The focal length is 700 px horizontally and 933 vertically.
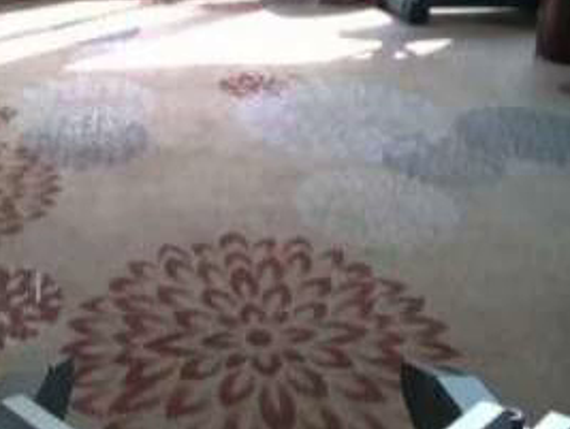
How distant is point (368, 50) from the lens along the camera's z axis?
8.223 ft

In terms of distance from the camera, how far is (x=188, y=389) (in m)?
0.947

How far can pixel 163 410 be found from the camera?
35.90 inches

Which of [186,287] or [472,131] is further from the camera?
[472,131]

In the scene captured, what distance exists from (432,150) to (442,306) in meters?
0.607

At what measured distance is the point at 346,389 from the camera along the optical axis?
3.190 ft

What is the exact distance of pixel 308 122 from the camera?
1.850 m

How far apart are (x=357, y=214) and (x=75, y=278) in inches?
22.43

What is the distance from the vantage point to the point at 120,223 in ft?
4.345

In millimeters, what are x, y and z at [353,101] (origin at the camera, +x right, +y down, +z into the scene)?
(188, -246, 2003)

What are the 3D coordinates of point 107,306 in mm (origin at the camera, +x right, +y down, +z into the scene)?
(-287, 110, 1097)

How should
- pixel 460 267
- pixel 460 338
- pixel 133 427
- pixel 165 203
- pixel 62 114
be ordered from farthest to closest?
pixel 62 114, pixel 165 203, pixel 460 267, pixel 460 338, pixel 133 427

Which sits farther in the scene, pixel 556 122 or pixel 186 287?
pixel 556 122

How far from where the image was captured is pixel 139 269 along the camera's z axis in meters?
1.192

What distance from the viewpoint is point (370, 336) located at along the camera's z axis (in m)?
1.082

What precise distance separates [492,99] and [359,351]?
1.212 m

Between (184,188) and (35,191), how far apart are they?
0.318m

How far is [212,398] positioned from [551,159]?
110.2cm

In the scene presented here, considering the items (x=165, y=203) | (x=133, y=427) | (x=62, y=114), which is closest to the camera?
(x=133, y=427)

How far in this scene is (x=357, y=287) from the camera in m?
1.194

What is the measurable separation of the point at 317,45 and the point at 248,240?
132.9 cm

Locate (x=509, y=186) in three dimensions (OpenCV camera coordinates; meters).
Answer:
(0.478, -0.049, 1.564)

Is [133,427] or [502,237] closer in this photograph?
[133,427]
